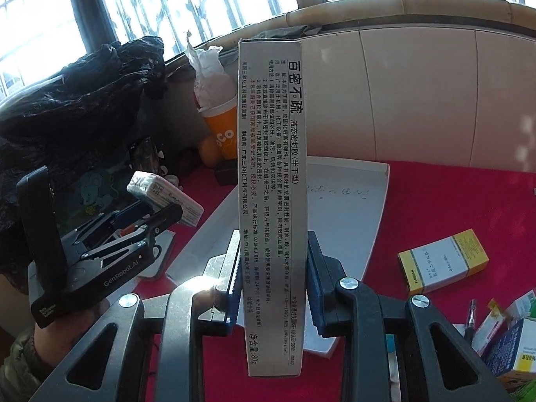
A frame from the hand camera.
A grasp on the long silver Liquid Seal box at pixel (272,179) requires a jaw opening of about 2.6 cm.
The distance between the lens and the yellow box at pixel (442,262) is 22.1 cm.
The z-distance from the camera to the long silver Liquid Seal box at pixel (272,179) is 9.1 cm.
